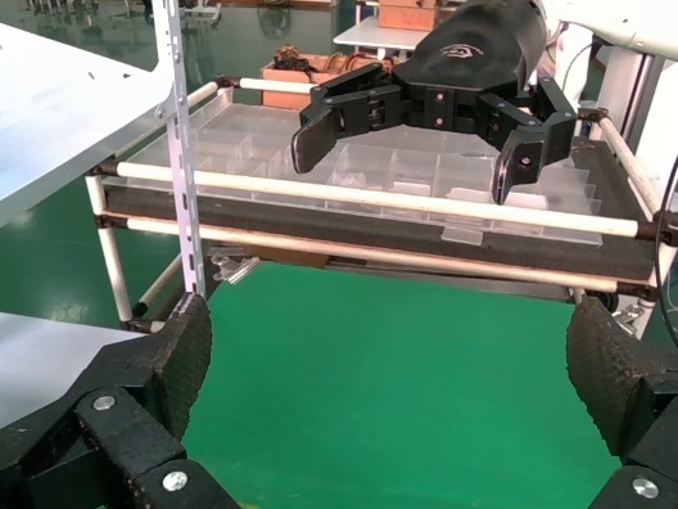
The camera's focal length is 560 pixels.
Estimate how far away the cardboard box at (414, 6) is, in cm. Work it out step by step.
True span ≈ 37.9 cm
Endpoints: (380, 6), (439, 6)
Span in the image = 439 − 380 = 59 px
Distance = focal length × true span / span in the image = 560 × 37.9 / 59 = 359.7 cm
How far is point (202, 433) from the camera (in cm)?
58.4
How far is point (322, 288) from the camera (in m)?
0.821
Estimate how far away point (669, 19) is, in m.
0.523
